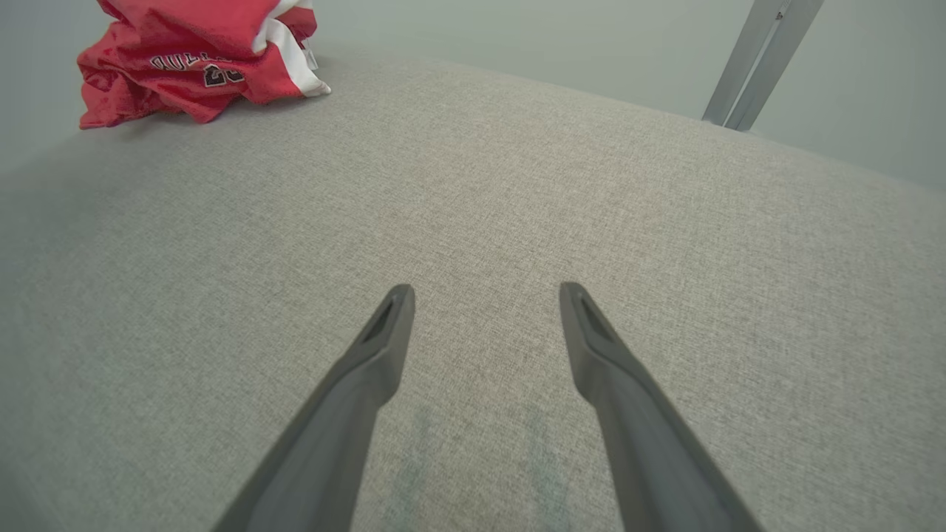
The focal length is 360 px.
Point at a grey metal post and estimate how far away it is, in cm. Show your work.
Position in the image: (749, 55)
Edges: (734, 46), (784, 70)
Apparent size = √((784 − 734)² + (70 − 46)²) = 55 px
Real size ≈ 7.6 cm
Depth = focal length × real size / apparent size = 360 × 7.6 / 55 = 49.7 cm
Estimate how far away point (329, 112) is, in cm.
31.9
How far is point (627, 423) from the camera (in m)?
0.068
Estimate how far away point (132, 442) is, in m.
0.165
